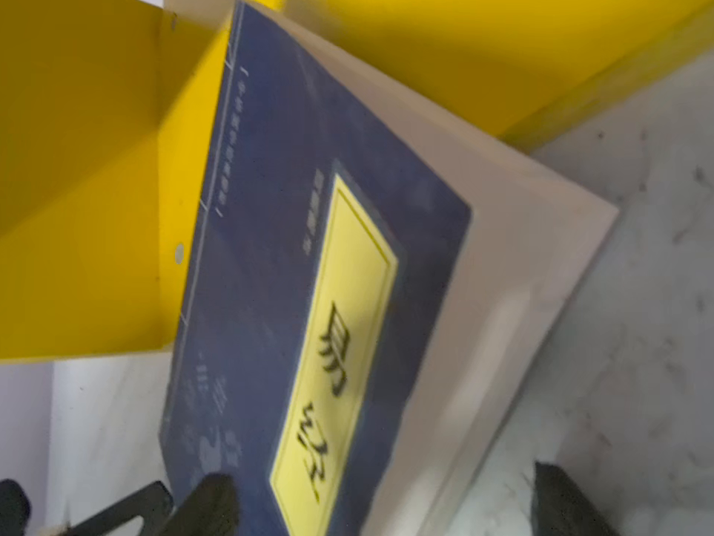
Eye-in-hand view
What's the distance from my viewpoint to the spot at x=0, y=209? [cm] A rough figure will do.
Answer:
Maybe 23cm.
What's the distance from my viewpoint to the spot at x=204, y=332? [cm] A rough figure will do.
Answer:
Maybe 19cm.
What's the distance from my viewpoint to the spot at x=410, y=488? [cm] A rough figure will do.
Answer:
Maybe 9cm.
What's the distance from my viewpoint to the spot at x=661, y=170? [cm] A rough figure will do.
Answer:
Maybe 8cm.
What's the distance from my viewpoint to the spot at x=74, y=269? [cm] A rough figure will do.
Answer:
Maybe 24cm.
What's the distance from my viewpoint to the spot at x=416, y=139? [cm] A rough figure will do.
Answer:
Maybe 8cm.
